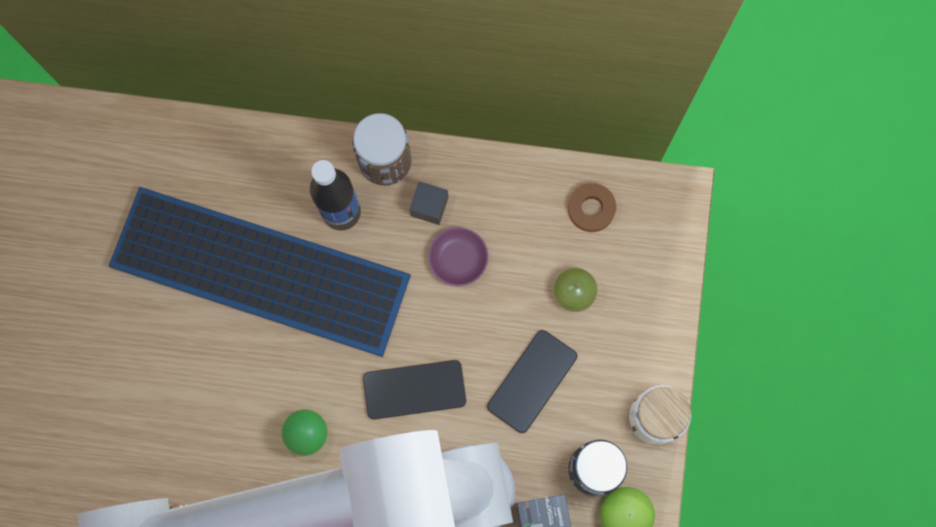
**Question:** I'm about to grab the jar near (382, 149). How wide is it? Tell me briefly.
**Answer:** Somewhere near 0.08 m.

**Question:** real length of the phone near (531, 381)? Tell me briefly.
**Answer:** Maybe 0.15 m.

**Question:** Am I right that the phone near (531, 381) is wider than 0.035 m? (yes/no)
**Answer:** yes

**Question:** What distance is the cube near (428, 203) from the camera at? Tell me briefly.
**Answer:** About 1.88 m from the camera.

